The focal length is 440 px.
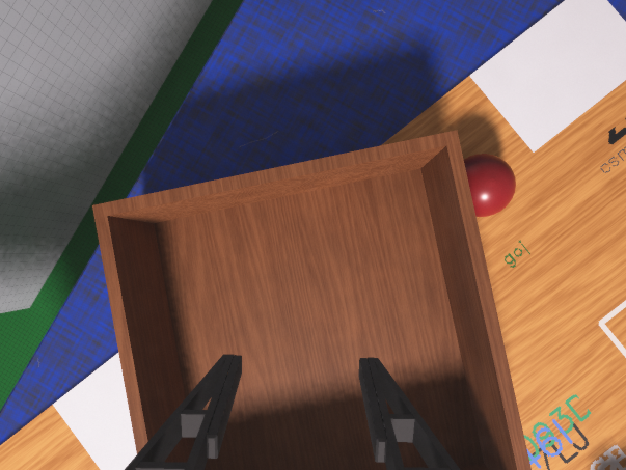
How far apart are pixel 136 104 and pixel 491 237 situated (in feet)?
2.684

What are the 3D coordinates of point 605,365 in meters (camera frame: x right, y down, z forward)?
(0.193, 0.086, 0.294)

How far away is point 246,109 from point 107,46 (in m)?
0.566

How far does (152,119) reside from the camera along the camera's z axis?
95.1cm

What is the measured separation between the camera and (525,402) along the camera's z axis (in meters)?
0.294

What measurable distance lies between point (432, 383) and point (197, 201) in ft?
0.626

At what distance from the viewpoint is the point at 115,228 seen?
246 millimetres

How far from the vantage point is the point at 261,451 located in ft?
0.968

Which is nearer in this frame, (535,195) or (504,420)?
(504,420)

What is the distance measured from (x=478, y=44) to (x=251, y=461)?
1.059ft

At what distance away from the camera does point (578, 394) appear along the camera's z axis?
29.4cm

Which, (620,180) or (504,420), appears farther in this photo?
(620,180)

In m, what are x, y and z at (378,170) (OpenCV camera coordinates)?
(0.040, -0.040, 0.272)

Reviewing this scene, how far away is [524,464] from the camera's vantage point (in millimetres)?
228

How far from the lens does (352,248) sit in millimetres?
299

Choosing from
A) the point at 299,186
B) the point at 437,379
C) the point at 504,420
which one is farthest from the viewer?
the point at 437,379

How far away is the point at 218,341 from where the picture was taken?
299 mm
